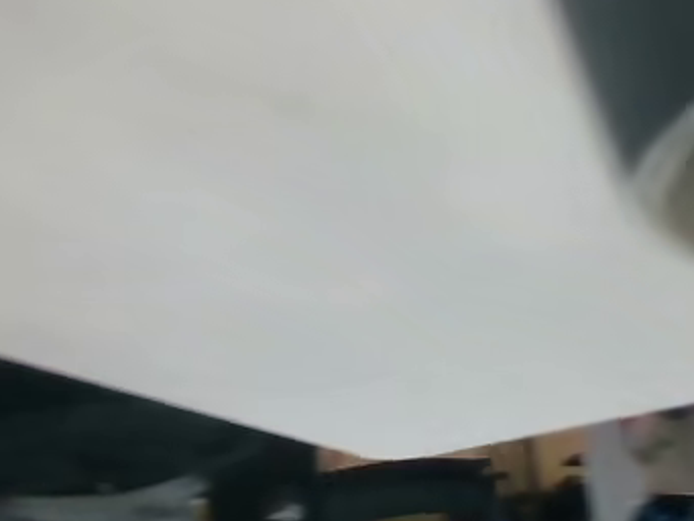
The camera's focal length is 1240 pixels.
Let me know the depth of pixel <255, 188>. (Unit: centimeters) Tell me briefly.
Pixel <255, 188> appears at a camera distance of 32.4 centimeters.
From the viewpoint of this shot, is pixel <589, 145> under 70 centimeters away? True or false?
True
how far pixel <589, 145> from pixel <519, 133>
(Unit: centimeters) Tell me briefly.
Straight-line distance, pixel <589, 145> to pixel <519, 133>: 2.1 centimeters.
